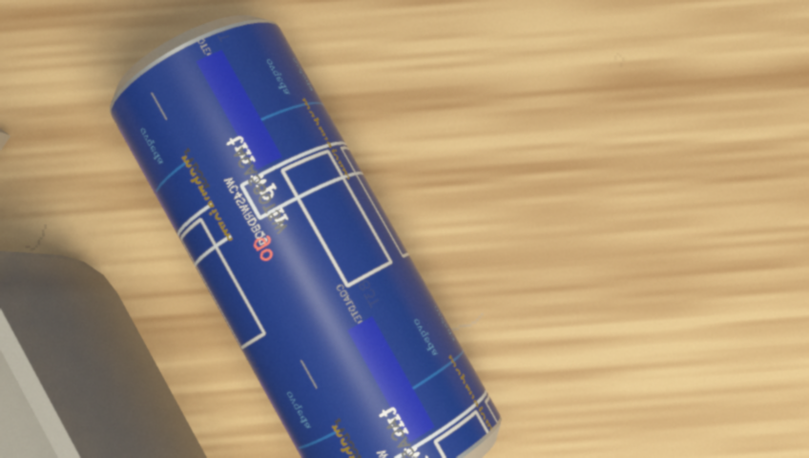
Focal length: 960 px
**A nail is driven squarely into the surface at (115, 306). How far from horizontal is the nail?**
about 0 deg

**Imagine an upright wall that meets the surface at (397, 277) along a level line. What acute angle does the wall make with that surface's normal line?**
about 52 deg

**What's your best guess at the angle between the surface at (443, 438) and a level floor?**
about 23 deg

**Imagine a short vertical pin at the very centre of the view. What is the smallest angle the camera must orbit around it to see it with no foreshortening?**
about 87 deg

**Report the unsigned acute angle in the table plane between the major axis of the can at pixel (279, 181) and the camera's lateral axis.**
about 60 deg

